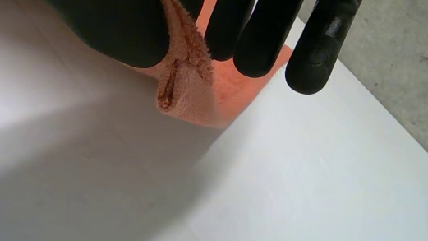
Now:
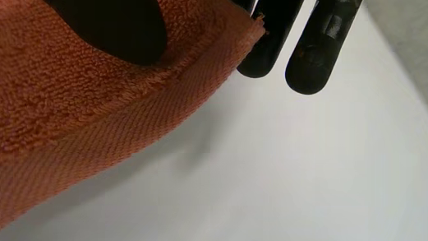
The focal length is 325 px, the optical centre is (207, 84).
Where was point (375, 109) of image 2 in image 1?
[373, 151]
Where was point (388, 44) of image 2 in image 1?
[365, 87]
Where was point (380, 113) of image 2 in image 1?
[379, 153]
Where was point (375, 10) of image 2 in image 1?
[347, 59]
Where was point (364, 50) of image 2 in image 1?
[349, 97]
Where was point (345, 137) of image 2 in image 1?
[358, 183]
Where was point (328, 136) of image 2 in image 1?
[344, 185]
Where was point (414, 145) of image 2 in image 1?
[415, 178]
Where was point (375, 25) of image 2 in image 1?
[351, 72]
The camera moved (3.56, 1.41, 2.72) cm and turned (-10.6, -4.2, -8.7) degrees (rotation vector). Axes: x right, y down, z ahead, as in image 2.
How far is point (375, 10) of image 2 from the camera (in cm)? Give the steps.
Match in image 1: (347, 59)
Lens distortion: small
With the camera's turn undone = (347, 59) rotated by (10.6, 4.2, 8.7) degrees = (387, 20)
Parallax in x = 387 - 375 = 12 px
Pixels from centre = 387 - 207 = 180 px
Depth = (focal length * move right - pixels from centre * move ahead) / parallax = (325 * 3.56 - 180 * 2.72) / 12 = (1157 - 489.6) / 12 = 667.4 / 12 = 55.6 cm
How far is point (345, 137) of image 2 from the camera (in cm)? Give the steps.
Match in image 1: (358, 183)
Lens distortion: small
With the camera's turn undone = (358, 183) rotated by (10.6, 4.2, 8.7) degrees = (368, 146)
Parallax in x = 368 - 345 = 23 px
Pixels from centre = 368 - 207 = 161 px
Depth = (focal length * move right - pixels from centre * move ahead) / parallax = (325 * 3.56 - 161 * 2.72) / 23 = (1157 - 437.92) / 23 = 719.08 / 23 = 31.3 cm
